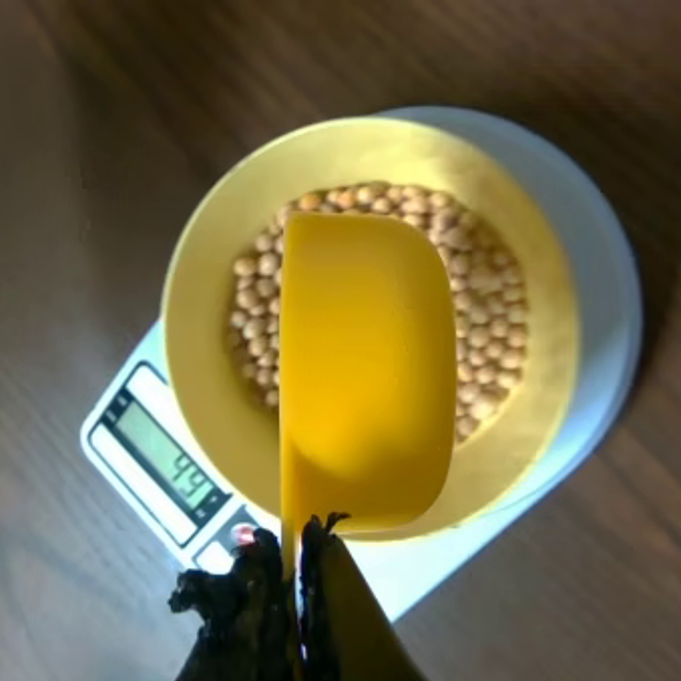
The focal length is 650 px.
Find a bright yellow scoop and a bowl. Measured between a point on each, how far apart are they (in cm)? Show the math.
Bright yellow scoop: at (366, 314), depth ≈ 11.2 cm
Bowl: at (344, 151), depth ≈ 19.0 cm
Difference across the image ≈ 5.3 cm
Depth difference = 19.0 − 11.2 = 7.8 cm
Total distance = √(difference across the image² + depth difference²) = √(5.3² + 7.8²) = 9.4 cm
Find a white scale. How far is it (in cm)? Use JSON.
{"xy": [143, 450], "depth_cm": 28.7}
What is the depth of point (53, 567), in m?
0.334
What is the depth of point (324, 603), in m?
0.072
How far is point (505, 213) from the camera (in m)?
0.182
